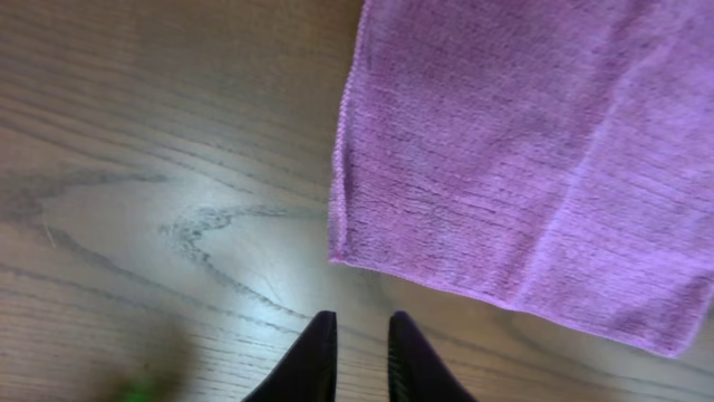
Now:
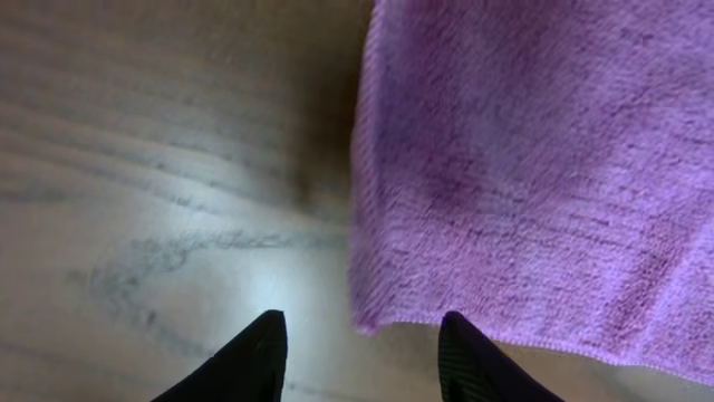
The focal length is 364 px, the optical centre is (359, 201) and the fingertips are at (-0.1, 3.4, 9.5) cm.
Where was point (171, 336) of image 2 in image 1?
[215, 270]
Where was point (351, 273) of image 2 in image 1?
[329, 229]
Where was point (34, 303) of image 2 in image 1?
[137, 243]
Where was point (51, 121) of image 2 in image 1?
[163, 135]
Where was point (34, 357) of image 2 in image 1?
[133, 279]
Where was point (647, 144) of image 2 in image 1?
[513, 163]
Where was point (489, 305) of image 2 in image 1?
[417, 260]
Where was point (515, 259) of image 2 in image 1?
[432, 230]
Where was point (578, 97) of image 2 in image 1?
[469, 133]
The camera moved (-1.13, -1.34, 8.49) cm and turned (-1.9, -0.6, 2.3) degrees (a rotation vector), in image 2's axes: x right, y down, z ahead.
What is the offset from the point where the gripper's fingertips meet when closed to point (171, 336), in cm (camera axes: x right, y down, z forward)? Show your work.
Match in image 1: (215, 270)
Lens distortion: small
With the camera's turn undone = (215, 270) rotated by (1.9, 0.6, -2.3) degrees = (223, 263)
Parallax in y = 263 - 336 = -73 px
Pixels from centre = 263 - 201 = 62 px
Depth = (focal length · move down - pixels from centre · move ahead) / parallax = (364 · (-1.34) - 62 · 8.49) / (-73) = (-487.76 - 526.38) / (-73) = -1014.14 / (-73) = 13.9 cm
Right of the camera = (x - centre x) · depth / focal length = (171 - 359) · 13.9 / 364 = -7.2 cm
Down from the camera = (y - centre y) · depth / focal length = (336 - 201) · 13.9 / 364 = 5.2 cm
From the fingertips = (right, down, depth) - fingertips = (-7.2, 5.2, 13.9) - (-0.1, 3.4, 9.5) = (-7.1, 1.8, 4.4) cm
Between the fingers? no
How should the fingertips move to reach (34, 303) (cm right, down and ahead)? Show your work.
Match in image 1: (137, 243)
Lens distortion: small
With the camera's turn undone = (137, 243) rotated by (1.9, 0.6, -2.3) degrees = (145, 239)
Parallax in x = 145 - 34 = 111 px
Pixels from centre = 145 - 359 = -214 px
Depth = (focal length · move right - pixels from centre · move ahead) / parallax = (364 · (-1.13) - (-214) · 8.49) / 111 = (-411.32 - (-1816.86)) / 111 = 1405.54 / 111 = 12.7 cm
Right of the camera ≈ -11.5 cm
Down from the camera ≈ 3.6 cm
From the fingertips = (right, down, depth) - fingertips = (-11.5, 3.6, 12.7) - (-0.1, 3.4, 9.5) = (-11.4, 0.2, 3.2) cm
Between the fingers? no
